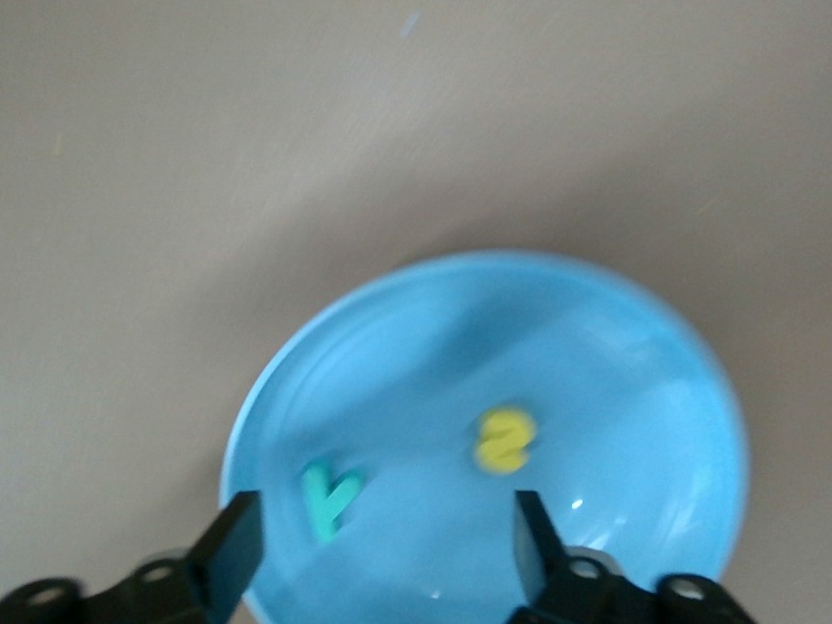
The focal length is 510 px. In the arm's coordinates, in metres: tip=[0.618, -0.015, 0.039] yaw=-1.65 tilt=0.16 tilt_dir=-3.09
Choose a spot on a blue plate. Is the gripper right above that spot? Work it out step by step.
Blue plate: at (377, 395)
Going straight down, the gripper lands at: (392, 445)
Error right in the picture ~ -0.006 m
Error up in the picture ~ 0.022 m
Picture right, in the arm's axes = (cos(yaw), sin(yaw)) = (cos(-1.65), sin(-1.65)) = (-0.079, -0.997)
Picture up, in the arm's axes = (-sin(yaw), cos(yaw)) = (0.997, -0.079)
Move = error right * picture right + error up * picture up = -0.006 * (-0.079, -0.997) + 0.022 * (0.997, -0.079) = (0.022, 0.004) m
Target = tip + move = (0.618, -0.015) + (0.022, 0.004) = (0.640, -0.011) m
Distance to move = sqrt(0.022**2 + 0.004**2) = 0.022 m
Lined up (within 0.02 m)? 0.022 >= 0.02, so no
